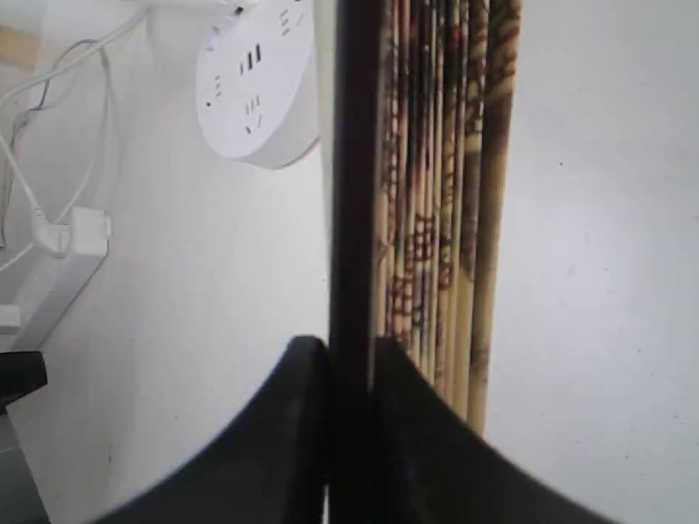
What's the range from the camera to the white power strip at (x=53, y=276)? -> about 26.4 inches
Depth estimate for the point at (x=595, y=282), please. -> about 9.8 inches
Of the point at (x=577, y=410) and the point at (x=22, y=88), which is a longer way from the camera? -> the point at (x=22, y=88)
How do the point at (x=172, y=236) and the point at (x=660, y=476) compare, which is closer to the camera? -> the point at (x=660, y=476)
How far would I have to move to get from the point at (x=172, y=236) to the white power strip at (x=53, y=276) in a straight line? -> about 8.0 inches
is the point at (x=646, y=165) closer than 20 inches to the camera
Return a boolean. -> true
Please report the distance between the lens and the point at (x=123, y=458). -> about 22.6 inches
Not the pixel distance, the real one: how far is the point at (x=646, y=165) from the point at (x=660, y=476)? -> about 4.2 inches
